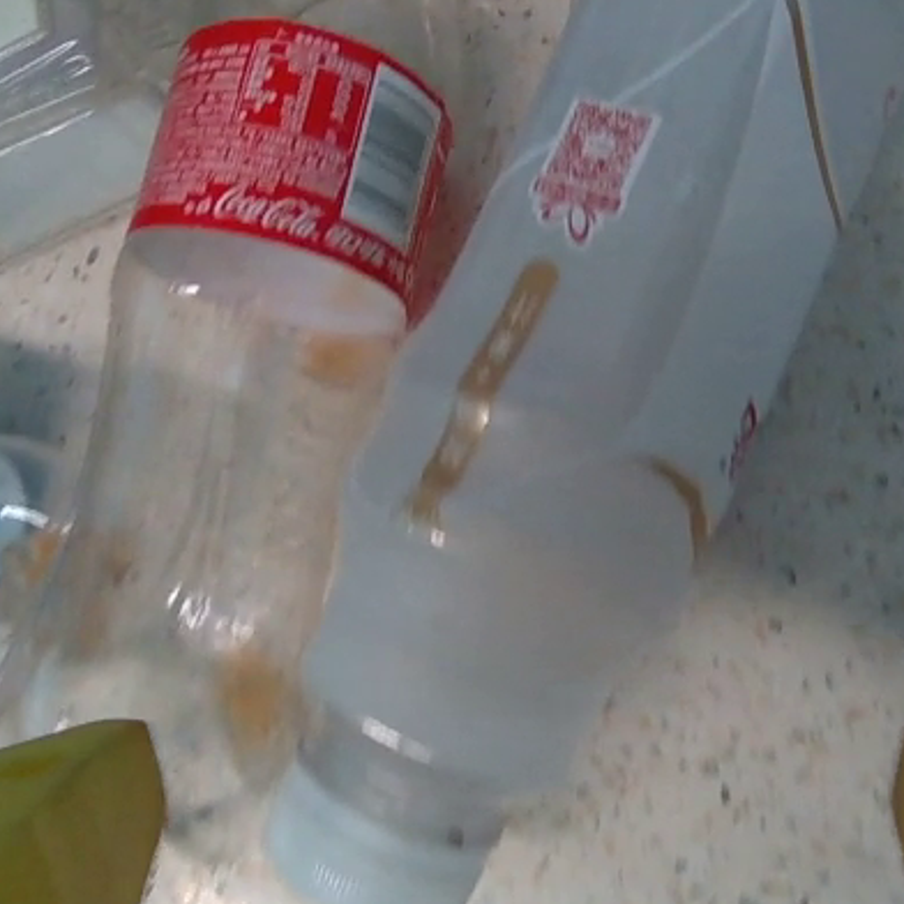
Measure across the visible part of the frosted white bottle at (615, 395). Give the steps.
Actual span: about 5.8 cm
Edges: (425, 316), (742, 449)
Apparent span = sqrt((742 - 425)^2 + (449 - 316)^2) = 344 px
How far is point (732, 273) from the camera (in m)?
0.146
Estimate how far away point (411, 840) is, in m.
0.148
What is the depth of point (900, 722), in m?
0.174
